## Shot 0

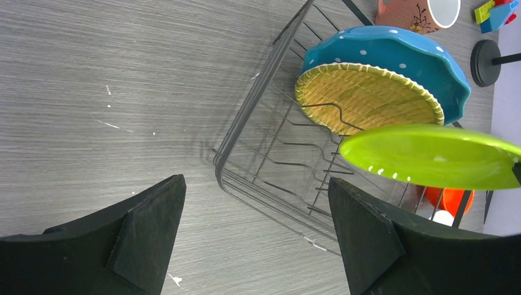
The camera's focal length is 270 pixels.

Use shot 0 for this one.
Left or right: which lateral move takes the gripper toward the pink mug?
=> Right
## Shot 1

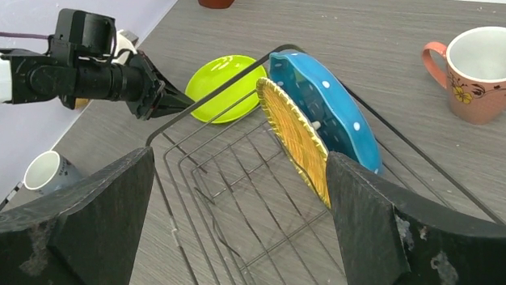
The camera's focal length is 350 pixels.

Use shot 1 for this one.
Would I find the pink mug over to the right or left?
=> Right
